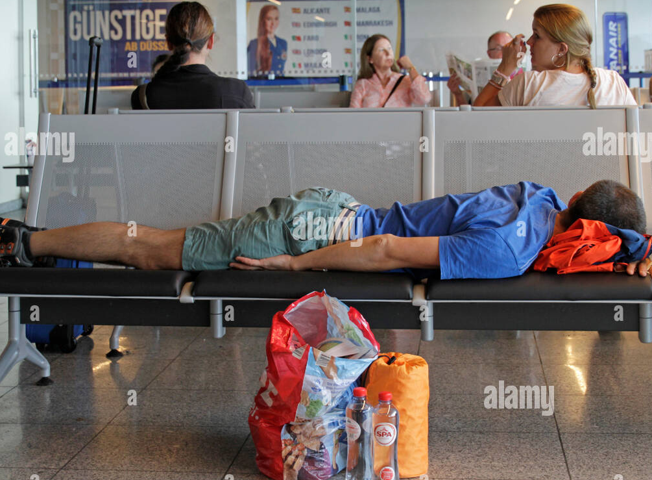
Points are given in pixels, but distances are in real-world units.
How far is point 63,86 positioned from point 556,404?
7.88 m

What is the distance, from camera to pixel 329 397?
98.6 inches

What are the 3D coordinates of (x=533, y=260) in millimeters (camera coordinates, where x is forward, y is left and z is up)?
(2871, -694, -70)

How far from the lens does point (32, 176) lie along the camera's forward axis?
148 inches

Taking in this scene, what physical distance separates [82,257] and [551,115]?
1.97 meters

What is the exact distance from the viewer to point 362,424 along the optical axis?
2556 millimetres

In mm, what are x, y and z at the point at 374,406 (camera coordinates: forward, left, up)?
(2655, -151, -515)

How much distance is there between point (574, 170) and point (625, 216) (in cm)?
66

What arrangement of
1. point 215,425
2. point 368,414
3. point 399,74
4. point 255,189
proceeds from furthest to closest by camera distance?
point 399,74, point 255,189, point 215,425, point 368,414

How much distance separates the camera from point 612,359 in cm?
393

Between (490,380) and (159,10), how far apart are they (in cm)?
663

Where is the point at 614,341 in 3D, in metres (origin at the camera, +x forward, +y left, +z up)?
(4.27, -1.44, -0.50)

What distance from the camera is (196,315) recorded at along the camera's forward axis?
295 cm

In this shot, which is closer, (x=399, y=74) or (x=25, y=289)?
(x=25, y=289)

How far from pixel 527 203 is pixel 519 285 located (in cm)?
40

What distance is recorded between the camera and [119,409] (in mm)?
3257

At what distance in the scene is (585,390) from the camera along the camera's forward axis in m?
3.45

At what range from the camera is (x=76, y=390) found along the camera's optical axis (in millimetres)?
3508

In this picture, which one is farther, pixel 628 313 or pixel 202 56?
pixel 202 56

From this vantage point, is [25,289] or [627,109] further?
[627,109]

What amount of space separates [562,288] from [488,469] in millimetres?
604

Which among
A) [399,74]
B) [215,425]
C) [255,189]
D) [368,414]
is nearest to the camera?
[368,414]

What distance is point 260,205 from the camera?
3.67 m
